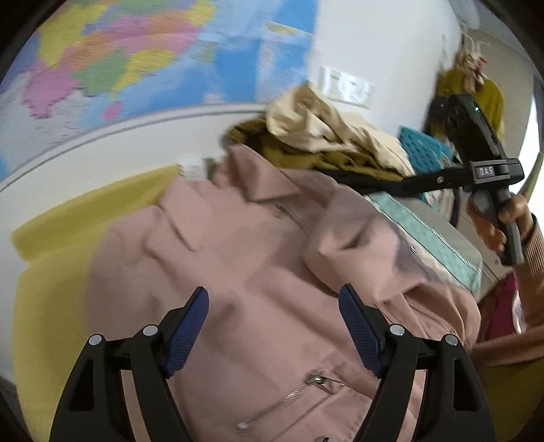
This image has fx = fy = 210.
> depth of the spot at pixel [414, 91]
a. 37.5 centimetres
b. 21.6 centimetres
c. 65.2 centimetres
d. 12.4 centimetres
c
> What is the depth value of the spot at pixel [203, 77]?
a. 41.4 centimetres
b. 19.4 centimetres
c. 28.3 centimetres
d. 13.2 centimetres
c
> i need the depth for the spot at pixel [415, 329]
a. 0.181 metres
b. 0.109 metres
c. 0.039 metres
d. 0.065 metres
a
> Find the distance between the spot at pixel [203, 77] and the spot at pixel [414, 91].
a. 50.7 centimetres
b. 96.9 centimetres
b
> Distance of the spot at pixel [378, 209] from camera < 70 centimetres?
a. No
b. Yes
b
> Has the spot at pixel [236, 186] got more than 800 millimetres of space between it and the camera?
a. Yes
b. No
b
